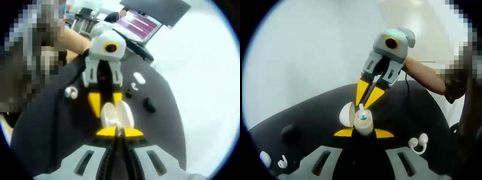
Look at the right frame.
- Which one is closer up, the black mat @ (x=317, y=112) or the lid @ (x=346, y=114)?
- the lid
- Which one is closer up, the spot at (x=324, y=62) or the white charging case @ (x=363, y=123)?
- the white charging case @ (x=363, y=123)
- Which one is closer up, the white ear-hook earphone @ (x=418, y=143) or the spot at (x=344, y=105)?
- the white ear-hook earphone @ (x=418, y=143)
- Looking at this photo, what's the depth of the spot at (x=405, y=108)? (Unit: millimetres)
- 182 millimetres
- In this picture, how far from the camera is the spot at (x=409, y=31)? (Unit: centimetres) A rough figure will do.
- 11 centimetres
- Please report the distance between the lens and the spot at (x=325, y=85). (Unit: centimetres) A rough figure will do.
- 62 centimetres
